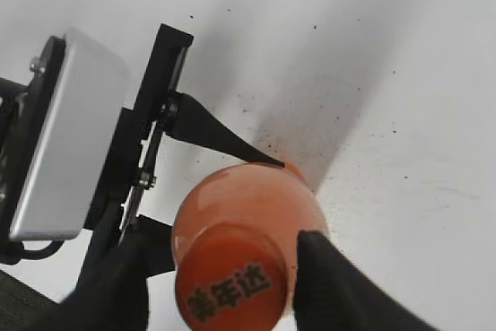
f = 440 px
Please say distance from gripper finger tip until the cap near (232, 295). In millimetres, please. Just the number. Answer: 13
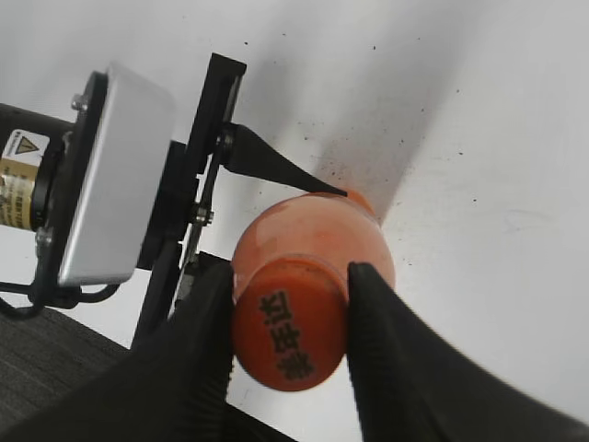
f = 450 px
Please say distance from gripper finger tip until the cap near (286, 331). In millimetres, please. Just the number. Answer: 15
